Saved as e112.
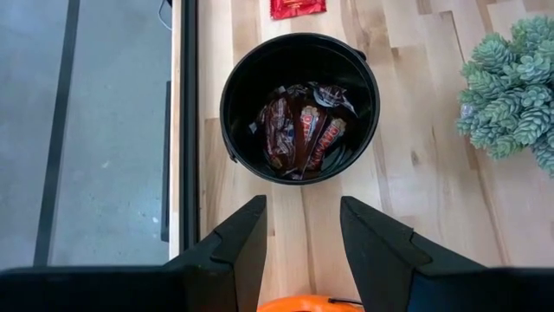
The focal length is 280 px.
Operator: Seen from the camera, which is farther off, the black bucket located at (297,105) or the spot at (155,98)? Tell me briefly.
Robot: Farther: the spot at (155,98)
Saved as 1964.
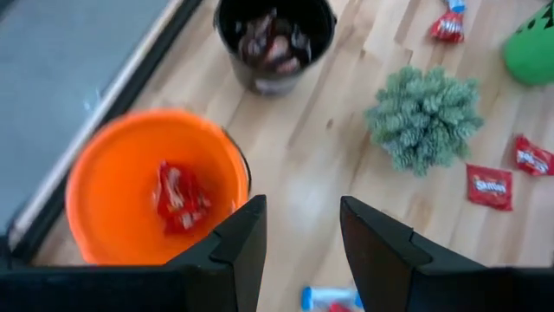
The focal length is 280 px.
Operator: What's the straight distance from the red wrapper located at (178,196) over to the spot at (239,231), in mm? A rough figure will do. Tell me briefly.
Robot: The distance is about 316 millimeters.
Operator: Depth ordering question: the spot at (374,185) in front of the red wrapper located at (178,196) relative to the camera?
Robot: No
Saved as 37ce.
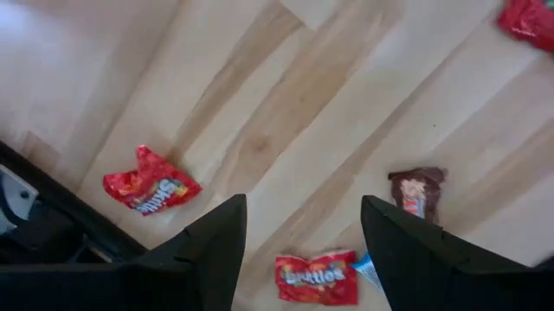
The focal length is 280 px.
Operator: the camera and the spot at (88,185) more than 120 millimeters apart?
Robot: Yes
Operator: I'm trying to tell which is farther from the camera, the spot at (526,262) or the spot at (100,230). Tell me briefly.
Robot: the spot at (100,230)
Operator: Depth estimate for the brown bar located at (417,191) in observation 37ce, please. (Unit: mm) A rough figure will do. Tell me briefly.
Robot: Close to 219 millimeters.
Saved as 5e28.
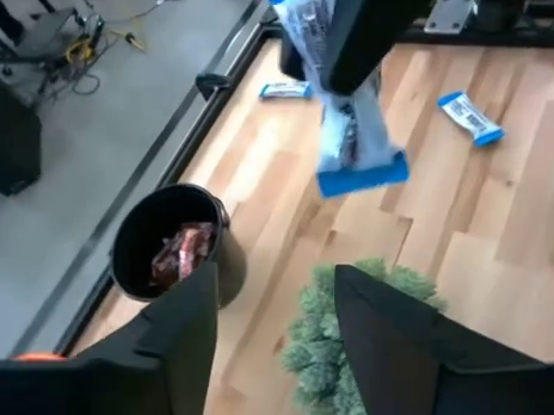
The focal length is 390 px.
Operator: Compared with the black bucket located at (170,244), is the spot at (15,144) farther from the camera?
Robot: Yes
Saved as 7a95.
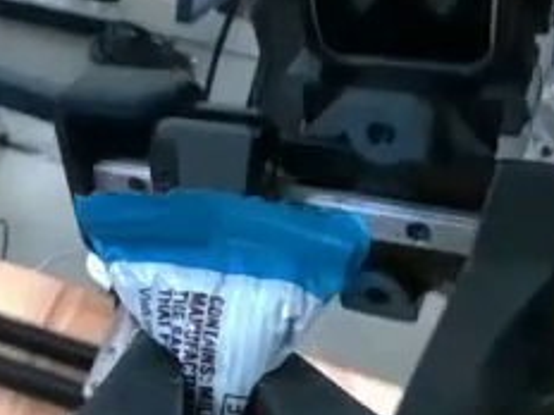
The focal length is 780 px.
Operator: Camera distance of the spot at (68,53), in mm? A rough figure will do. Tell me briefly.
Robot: Close to 1026 millimeters.
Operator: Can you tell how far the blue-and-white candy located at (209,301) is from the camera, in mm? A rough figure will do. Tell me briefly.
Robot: 86 millimeters from the camera.
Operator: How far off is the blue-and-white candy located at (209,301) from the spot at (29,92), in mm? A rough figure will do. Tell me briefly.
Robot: ~886 millimeters
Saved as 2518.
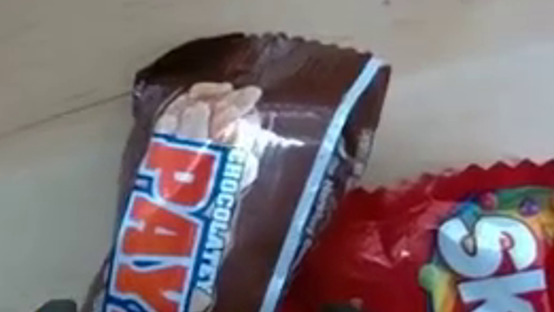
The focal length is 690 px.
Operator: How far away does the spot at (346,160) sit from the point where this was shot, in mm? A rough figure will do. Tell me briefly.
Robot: 112 millimeters, roughly.
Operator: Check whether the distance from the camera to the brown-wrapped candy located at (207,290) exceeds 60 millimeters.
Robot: Yes
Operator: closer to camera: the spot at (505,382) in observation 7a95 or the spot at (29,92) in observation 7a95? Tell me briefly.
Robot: Closer: the spot at (505,382) in observation 7a95
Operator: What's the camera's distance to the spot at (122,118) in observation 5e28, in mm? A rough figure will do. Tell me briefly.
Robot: Roughly 2213 millimeters from the viewpoint.
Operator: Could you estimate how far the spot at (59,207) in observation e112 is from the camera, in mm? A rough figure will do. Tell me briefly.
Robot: Roughly 1317 millimeters.
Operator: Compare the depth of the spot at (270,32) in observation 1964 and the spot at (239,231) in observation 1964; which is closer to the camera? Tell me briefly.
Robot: It's the spot at (239,231) in observation 1964.
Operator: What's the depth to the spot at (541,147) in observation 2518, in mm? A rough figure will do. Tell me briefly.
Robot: Maybe 138 millimeters.
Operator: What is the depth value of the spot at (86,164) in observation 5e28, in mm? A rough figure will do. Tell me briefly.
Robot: I'd estimate 2120 millimeters.
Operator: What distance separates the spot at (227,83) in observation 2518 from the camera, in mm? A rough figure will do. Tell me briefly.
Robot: That's 114 millimeters.
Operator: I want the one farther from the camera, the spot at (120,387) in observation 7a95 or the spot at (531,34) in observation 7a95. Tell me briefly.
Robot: That would be the spot at (531,34) in observation 7a95.
